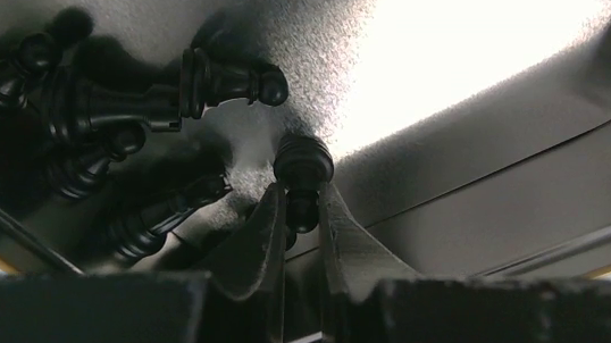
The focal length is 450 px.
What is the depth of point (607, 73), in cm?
14.2
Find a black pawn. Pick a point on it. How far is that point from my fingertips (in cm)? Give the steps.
Where the fingertips would meet: at (303, 182), depth ≈ 14.9 cm
Black pawn: at (76, 172), depth ≈ 13.9 cm
Ahead = object depth - fingertip depth = 13.9 - 14.9 = -1.0 cm
Right of the fingertips ≈ -7.2 cm
Down from the fingertips ≈ -0.4 cm
Straight-line distance = √(ahead² + right² + down²) = √((-1.0)² + (-7.2)² + (-0.4)²) = 7.3 cm
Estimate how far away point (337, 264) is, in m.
0.082
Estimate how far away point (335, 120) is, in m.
0.153
